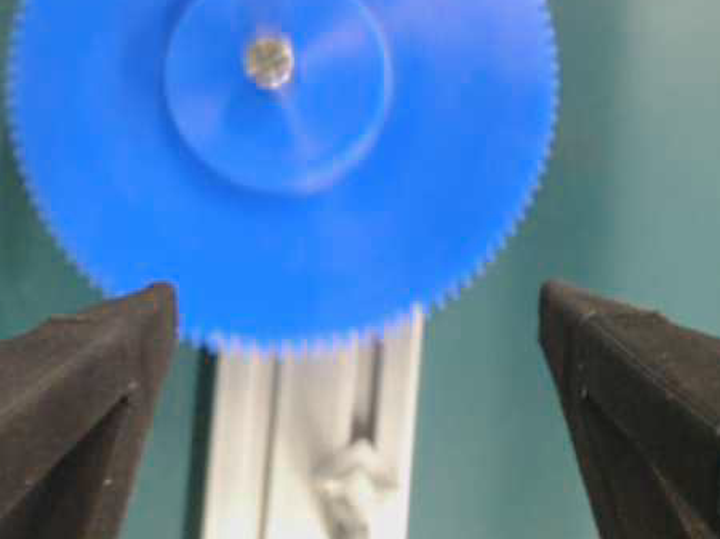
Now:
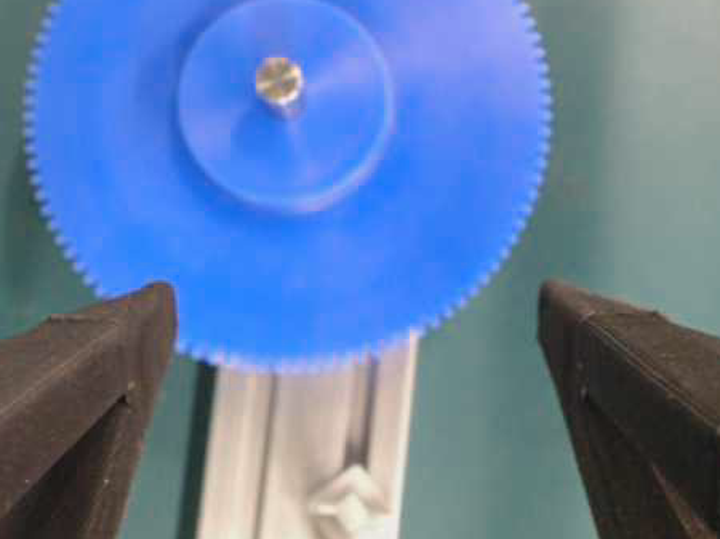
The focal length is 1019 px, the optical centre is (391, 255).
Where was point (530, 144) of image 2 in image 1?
[536, 116]
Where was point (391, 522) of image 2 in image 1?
[400, 496]
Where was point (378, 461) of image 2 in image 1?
[385, 435]
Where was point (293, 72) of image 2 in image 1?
[284, 52]
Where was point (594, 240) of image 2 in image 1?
[603, 202]
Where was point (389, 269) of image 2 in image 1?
[390, 250]
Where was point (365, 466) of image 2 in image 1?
[372, 440]
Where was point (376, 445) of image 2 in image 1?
[383, 419]
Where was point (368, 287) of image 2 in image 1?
[369, 269]
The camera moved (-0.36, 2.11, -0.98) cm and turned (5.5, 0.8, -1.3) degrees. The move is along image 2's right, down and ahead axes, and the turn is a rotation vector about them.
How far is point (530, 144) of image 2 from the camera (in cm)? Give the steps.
Same point in image 1: (536, 116)
Lens distortion: small
With the camera's turn undone = (536, 116) rotated by (-5.5, -0.8, 1.3) degrees = (522, 218)
Shift in y = 218 − 144 = 74 px
Pixels from centre = 218 − 255 = -37 px
Depth = (focal length × move down − pixels from centre × move ahead) / shift = (1019 × 2.11 − (-37) × (-0.98)) / 74 = (2150.09 − 36.26) / 74 = 2113.83 / 74 = 28.6 cm
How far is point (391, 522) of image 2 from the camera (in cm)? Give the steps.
Same point in image 1: (400, 496)
Lens distortion: small
With the camera's turn undone = (400, 496) rotated by (-5.5, -0.8, 1.3) degrees = (379, 602)
Shift in y = 602 − 522 = 80 px
Pixels from centre = 602 − 255 = 347 px
Depth = (focal length × move down − pixels from centre × move ahead) / shift = (1019 × 2.11 − 347 × (-0.98)) / 80 = (2150.09 − (-340.06)) / 80 = 2490.15 / 80 = 31.1 cm
